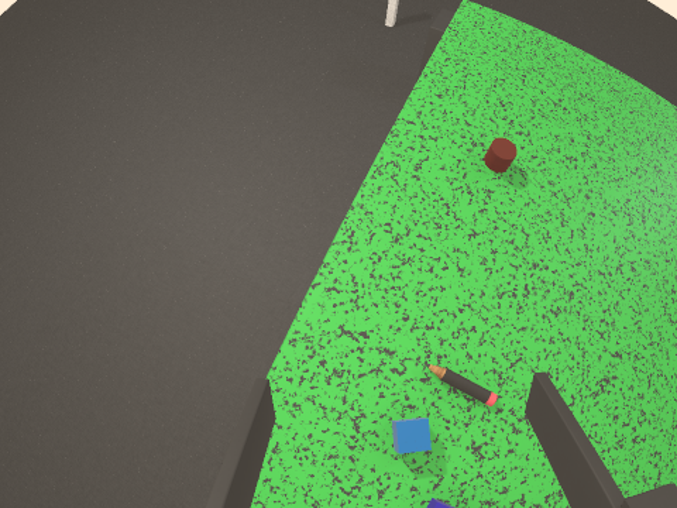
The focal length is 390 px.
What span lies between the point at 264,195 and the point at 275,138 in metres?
0.288

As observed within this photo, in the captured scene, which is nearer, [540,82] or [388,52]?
[540,82]

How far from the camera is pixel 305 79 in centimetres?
179.0

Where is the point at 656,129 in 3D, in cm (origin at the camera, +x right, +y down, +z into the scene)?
(65.9, -26.6, 59.9)

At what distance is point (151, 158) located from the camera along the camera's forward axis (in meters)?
1.612

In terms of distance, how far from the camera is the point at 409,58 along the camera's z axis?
186.9 centimetres

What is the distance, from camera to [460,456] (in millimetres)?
391

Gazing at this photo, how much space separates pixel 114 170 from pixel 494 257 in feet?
5.617

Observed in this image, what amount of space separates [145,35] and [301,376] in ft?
8.017

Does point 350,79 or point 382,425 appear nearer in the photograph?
point 382,425

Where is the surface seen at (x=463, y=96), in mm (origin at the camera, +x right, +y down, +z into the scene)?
(204, -264, 594)

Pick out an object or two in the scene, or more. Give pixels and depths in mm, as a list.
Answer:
- marker (464, 384): 408 mm
- cylinder (499, 154): 506 mm
- cube (411, 435): 372 mm

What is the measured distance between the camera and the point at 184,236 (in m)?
1.468

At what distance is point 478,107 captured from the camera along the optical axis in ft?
1.922

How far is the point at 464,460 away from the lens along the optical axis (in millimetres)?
389

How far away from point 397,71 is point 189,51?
1.157 meters

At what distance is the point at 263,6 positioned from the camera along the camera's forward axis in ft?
6.757

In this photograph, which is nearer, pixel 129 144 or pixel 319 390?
pixel 319 390
